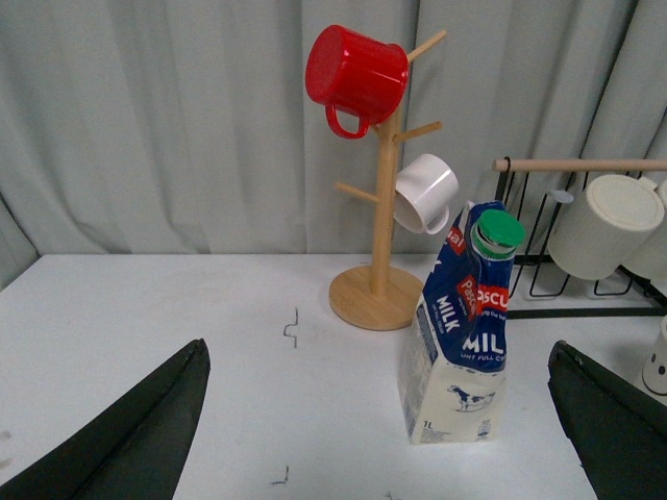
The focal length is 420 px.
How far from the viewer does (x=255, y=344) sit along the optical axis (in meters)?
0.476

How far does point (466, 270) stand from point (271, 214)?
1.095 ft

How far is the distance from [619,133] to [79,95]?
65.2 cm

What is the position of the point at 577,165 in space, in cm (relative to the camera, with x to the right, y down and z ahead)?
(28.0, -10.5, 47.4)

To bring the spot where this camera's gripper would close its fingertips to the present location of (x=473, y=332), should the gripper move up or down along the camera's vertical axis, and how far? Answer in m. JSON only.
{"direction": "down", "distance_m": 0.030}

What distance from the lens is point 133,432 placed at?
0.227ft

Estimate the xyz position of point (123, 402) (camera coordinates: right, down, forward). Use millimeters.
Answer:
(-38, 27, 76)

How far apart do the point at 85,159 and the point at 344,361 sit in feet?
1.365

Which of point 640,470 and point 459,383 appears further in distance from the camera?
point 459,383

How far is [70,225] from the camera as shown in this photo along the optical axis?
1.947ft

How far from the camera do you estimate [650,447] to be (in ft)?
0.236

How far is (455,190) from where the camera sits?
486 millimetres

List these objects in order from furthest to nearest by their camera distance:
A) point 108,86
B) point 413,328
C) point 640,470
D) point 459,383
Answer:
point 108,86 > point 413,328 > point 459,383 > point 640,470

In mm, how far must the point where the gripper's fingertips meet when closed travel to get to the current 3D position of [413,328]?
285

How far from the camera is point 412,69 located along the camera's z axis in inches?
18.18

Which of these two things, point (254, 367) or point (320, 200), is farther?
point (320, 200)

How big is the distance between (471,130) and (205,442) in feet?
1.478

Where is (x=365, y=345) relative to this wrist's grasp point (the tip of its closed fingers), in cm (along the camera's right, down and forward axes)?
(2.7, 7.9, 37.3)

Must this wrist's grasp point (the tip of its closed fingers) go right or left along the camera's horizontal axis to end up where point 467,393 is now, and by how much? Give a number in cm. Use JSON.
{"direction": "right", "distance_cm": 9.1}

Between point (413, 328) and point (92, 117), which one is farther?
point (92, 117)

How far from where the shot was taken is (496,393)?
1.021 ft

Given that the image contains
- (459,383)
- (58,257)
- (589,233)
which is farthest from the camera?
(58,257)

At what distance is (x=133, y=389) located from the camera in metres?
0.080

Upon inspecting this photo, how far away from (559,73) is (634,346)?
0.325 metres

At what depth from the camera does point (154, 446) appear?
76mm

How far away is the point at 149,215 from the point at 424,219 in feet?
1.237

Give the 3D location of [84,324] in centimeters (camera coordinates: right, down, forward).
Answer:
(-30.4, 8.3, 50.5)
